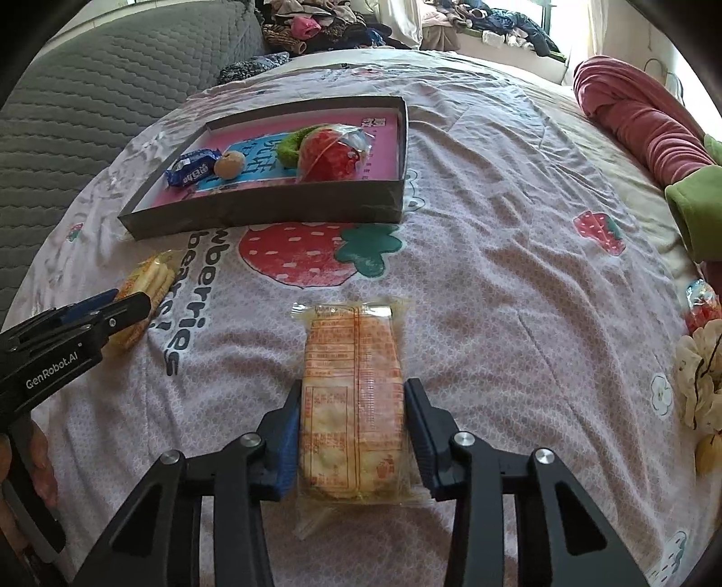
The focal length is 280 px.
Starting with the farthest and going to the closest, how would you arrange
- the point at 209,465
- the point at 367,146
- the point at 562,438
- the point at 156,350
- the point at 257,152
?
1. the point at 257,152
2. the point at 367,146
3. the point at 156,350
4. the point at 562,438
5. the point at 209,465

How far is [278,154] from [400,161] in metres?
0.123

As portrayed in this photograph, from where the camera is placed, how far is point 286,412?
92 mm

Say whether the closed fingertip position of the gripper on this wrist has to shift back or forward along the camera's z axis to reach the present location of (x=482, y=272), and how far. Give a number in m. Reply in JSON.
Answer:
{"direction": "forward", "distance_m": 0.029}

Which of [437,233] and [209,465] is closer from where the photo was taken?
[209,465]

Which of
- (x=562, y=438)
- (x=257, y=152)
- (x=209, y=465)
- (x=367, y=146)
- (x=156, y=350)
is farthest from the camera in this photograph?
(x=257, y=152)

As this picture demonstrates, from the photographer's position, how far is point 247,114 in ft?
1.011

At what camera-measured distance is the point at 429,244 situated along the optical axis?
0.176 metres

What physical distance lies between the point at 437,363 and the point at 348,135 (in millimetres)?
173

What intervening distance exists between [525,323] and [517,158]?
0.222m

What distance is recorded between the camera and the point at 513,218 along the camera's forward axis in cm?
18.4

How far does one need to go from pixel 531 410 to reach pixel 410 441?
7.0cm

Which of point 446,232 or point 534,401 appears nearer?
point 534,401

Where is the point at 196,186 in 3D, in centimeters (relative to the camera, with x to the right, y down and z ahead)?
(-18.8, -14.9, 25.4)

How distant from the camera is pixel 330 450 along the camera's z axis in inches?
3.46

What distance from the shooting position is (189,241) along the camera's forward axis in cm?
21.3

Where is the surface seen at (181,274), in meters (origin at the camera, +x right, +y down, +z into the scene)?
(-0.145, -0.034, 0.192)

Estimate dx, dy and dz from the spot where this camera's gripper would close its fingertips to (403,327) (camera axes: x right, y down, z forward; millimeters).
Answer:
(22, -30, 11)

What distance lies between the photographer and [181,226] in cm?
21.6

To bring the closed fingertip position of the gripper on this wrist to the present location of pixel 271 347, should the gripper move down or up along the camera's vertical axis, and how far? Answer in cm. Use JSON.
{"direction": "up", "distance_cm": 1.9}

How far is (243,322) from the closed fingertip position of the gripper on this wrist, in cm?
8.1

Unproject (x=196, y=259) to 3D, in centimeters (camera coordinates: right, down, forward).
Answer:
(-13.5, -4.7, 19.9)

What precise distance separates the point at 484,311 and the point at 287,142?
0.814 feet

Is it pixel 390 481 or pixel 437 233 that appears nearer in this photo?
pixel 390 481

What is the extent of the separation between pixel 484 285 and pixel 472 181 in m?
0.121

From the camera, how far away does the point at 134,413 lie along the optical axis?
12.4 centimetres

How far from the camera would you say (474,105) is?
0.317 m
